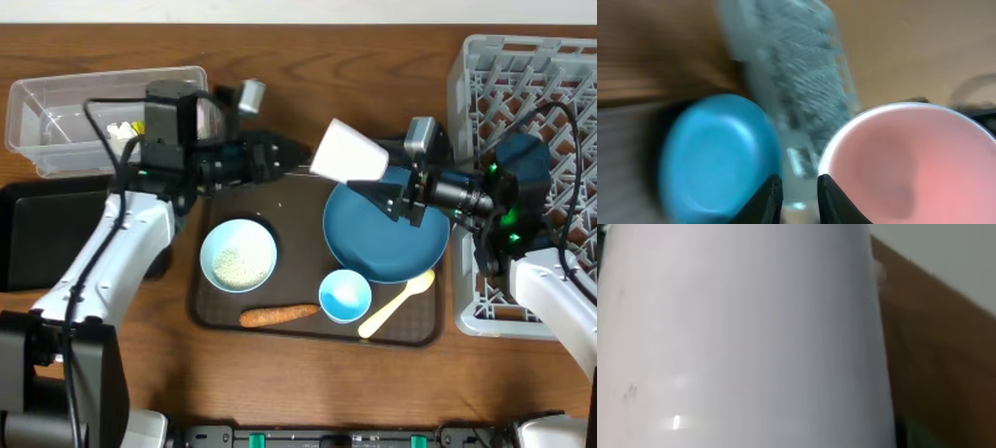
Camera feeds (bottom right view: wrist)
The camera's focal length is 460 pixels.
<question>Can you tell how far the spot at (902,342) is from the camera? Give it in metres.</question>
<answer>About 0.527 m.</answer>
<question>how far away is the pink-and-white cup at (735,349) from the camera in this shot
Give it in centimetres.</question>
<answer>7.7 cm or so.</answer>
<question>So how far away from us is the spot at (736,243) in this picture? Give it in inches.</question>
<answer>Looks like 3.4 in.</answer>
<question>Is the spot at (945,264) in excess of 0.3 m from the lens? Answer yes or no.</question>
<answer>yes</answer>
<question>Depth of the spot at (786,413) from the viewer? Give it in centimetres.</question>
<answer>Maybe 7.5 cm.</answer>
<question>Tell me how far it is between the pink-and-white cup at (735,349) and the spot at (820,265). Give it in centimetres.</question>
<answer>The distance is about 2.5 cm.</answer>
